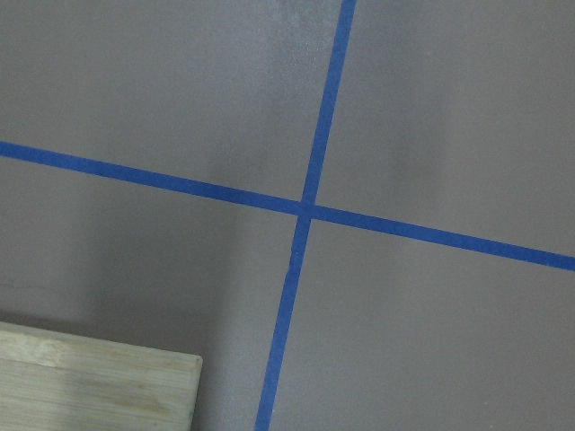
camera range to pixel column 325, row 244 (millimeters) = 307
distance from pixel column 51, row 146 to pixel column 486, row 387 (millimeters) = 366
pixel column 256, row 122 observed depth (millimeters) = 305
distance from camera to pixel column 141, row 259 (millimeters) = 298
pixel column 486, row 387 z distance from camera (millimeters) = 313
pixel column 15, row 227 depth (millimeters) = 294
